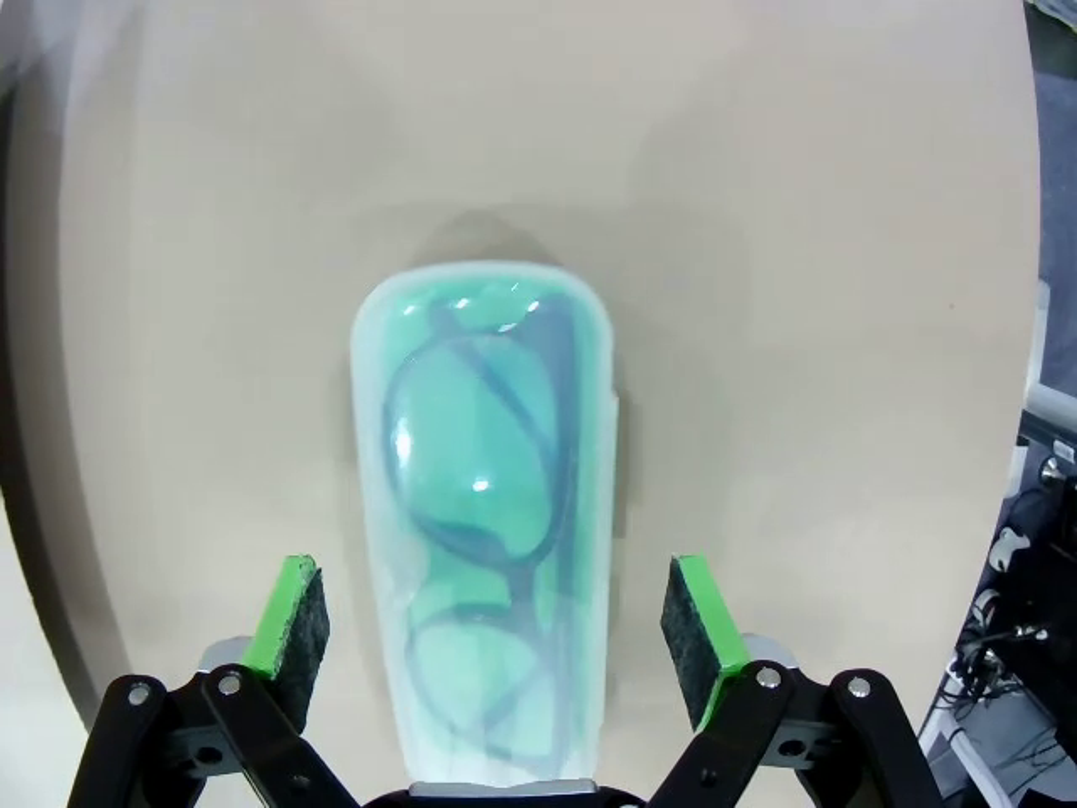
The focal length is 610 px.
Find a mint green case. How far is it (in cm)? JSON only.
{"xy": [480, 507], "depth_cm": 14.9}
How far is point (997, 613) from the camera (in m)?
1.039
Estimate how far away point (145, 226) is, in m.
0.149
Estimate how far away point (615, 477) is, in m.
0.168
